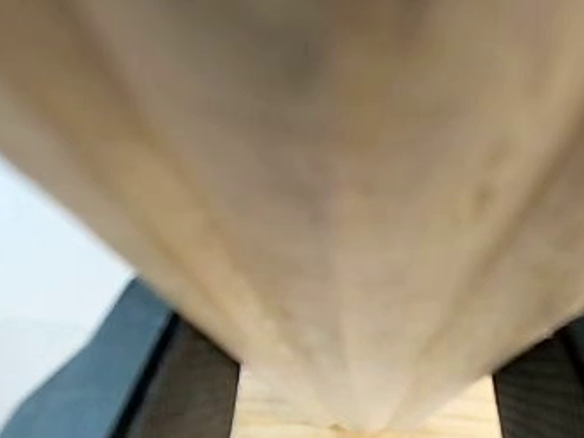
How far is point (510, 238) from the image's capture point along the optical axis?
0.190 feet

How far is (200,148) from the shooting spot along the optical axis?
5.5 cm

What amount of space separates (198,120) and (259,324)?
29 mm

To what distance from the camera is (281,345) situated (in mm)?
71

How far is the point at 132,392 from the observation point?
0.062 m

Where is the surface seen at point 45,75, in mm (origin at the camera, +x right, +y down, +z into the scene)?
(-23, -13, 52)

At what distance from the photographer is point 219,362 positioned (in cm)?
7.7

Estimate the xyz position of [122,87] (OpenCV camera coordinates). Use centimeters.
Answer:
(-1.6, -1.3, 5.3)

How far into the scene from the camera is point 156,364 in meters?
0.064

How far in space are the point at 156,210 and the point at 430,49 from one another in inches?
1.32

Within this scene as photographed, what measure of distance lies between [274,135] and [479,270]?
29 millimetres

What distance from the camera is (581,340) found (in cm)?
6.2

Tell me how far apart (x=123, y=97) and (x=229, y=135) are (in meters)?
0.011

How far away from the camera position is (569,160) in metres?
0.051

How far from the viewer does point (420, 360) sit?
72 mm

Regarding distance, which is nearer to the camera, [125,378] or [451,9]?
[451,9]

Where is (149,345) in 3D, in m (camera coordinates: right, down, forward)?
(-0.017, 0.015, 0.066)

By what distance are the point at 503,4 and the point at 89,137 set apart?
0.041m
